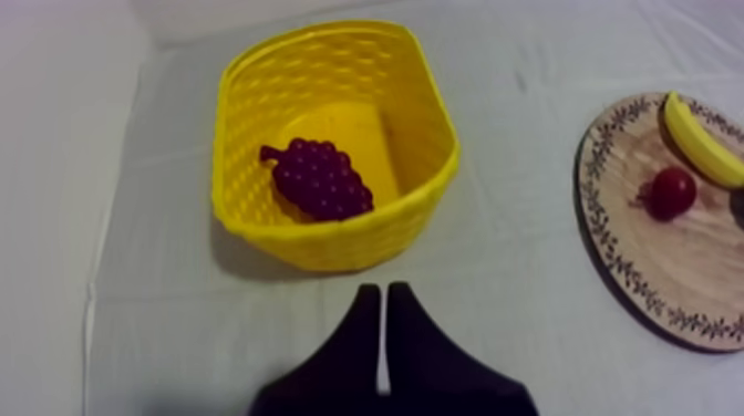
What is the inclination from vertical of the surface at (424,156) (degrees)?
12 degrees.
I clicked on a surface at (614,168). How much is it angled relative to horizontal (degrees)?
8 degrees.
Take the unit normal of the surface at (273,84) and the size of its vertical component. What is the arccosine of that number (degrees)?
83 degrees.
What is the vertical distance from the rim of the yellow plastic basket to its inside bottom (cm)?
11.4 cm.
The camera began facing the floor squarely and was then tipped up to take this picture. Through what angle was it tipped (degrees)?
30 degrees.
